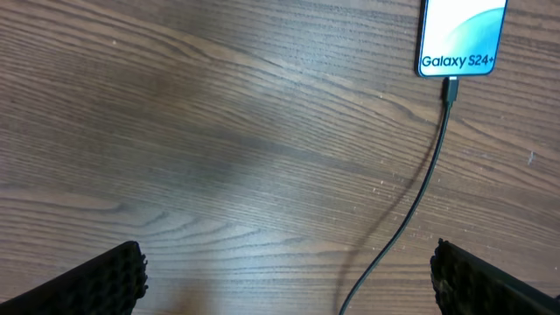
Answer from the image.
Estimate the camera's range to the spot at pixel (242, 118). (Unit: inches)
Somewhere near 10.1 in.
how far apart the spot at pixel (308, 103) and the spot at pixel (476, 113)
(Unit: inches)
It comes to 6.8 in.
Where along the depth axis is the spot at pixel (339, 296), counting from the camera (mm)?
It's 334 mm away.
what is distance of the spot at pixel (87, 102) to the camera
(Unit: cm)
About 23.6 cm.
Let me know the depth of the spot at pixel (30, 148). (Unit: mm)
Somewhere near 242 mm.
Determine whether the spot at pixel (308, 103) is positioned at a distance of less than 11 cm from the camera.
Nope
